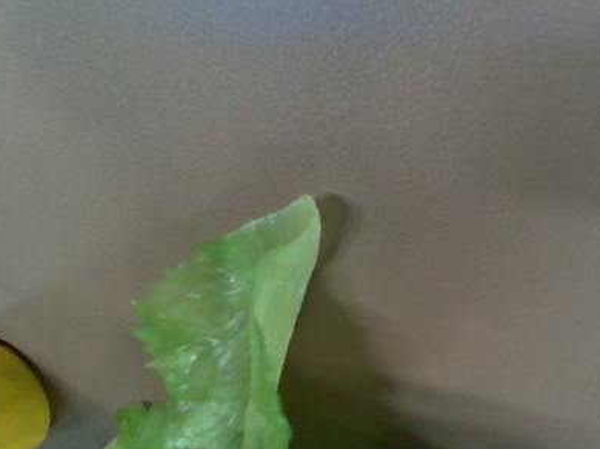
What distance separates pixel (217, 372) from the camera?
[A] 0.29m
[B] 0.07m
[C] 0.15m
C

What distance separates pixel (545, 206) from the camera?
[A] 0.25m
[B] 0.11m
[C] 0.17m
B

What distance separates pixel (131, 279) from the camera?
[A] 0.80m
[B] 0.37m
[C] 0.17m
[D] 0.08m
C

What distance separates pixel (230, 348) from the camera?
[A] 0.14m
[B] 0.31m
A

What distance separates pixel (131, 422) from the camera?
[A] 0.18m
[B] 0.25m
A

